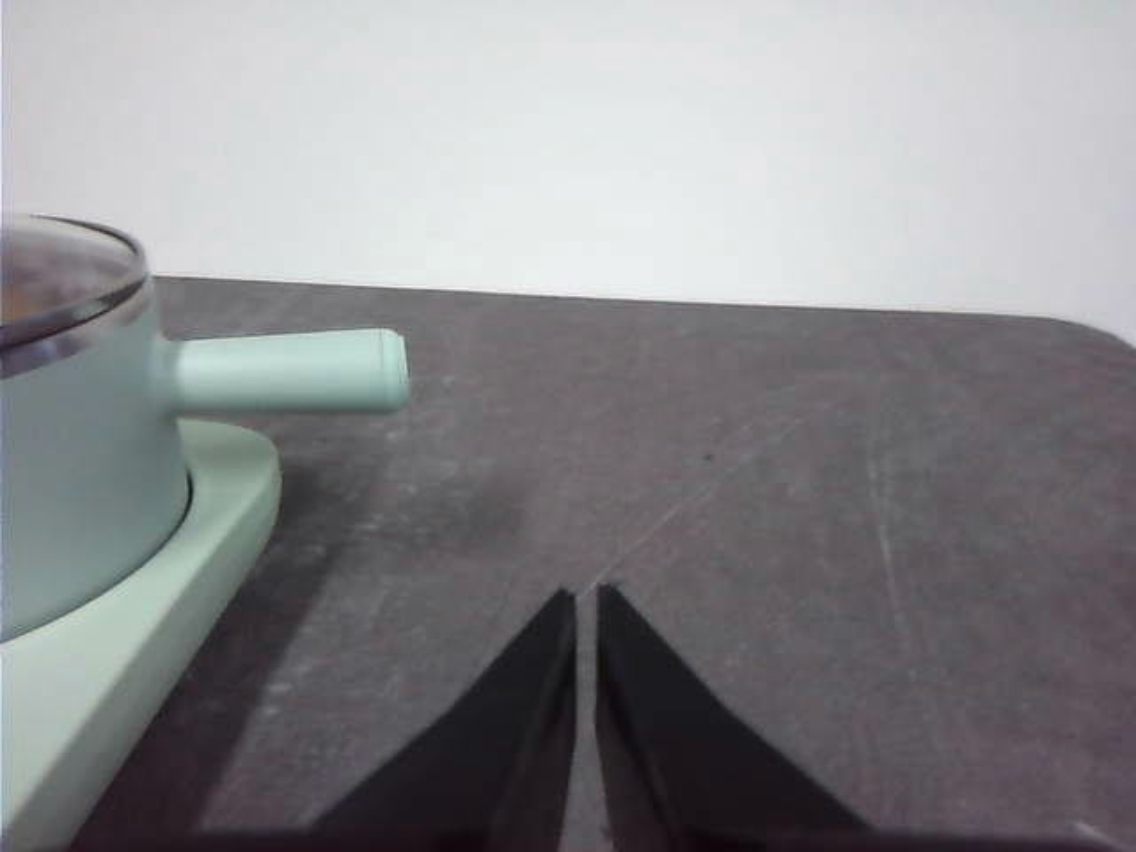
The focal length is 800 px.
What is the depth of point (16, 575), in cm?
23.5
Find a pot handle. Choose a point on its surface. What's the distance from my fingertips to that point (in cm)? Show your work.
Where the fingertips would meet: pixel (588, 615), depth ≈ 12.3 cm
Pot handle: pixel (316, 371), depth ≈ 28.0 cm
Ahead = object depth - fingertip depth = 28.0 - 12.3 = 15.7 cm
Right of the fingertips ≈ -9.4 cm
Down from the fingertips ≈ -4.8 cm
Total distance = √(ahead² + right² + down²) = √(15.7² + (-9.4)² + (-4.8)²) = 18.9 cm
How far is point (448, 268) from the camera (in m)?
0.727
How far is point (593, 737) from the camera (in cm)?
28.5
